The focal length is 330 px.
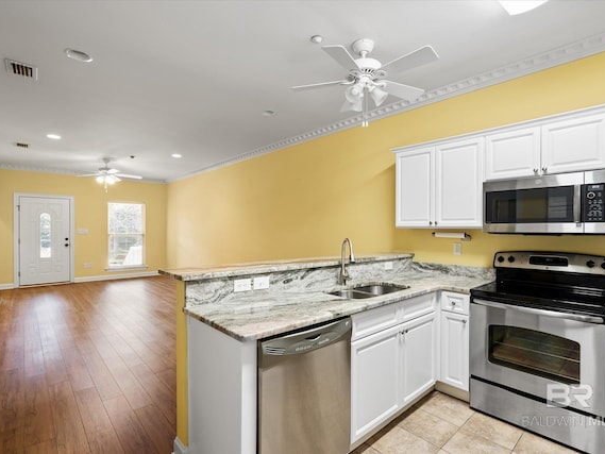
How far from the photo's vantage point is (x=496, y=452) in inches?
78.1

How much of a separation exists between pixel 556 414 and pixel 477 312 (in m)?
0.73

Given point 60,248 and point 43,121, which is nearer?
point 43,121

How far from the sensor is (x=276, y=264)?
2433mm

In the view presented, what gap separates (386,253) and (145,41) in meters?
2.88

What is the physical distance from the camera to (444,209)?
2.91m

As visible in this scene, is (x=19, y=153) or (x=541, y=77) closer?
(x=541, y=77)

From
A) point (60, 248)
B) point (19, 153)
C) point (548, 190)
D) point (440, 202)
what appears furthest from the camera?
point (60, 248)

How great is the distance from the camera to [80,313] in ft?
17.3

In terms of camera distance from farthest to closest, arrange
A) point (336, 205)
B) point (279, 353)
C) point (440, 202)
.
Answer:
point (336, 205), point (440, 202), point (279, 353)

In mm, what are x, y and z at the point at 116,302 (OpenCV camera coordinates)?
(-3316, 1350, 5976)

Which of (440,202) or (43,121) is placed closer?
(440,202)

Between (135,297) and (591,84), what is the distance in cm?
712

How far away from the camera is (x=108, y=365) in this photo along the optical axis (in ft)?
10.8

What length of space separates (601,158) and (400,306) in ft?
5.41

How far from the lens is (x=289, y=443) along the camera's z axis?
5.26 feet

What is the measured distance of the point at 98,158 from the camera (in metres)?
6.62

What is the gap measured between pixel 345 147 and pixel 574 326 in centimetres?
307

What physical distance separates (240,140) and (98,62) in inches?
97.5

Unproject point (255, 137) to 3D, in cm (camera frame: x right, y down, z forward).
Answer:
(-71, -136, 504)

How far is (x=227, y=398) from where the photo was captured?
1582mm

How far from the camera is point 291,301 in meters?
2.07

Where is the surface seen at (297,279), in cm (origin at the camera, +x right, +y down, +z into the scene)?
(-4, 39, 244)
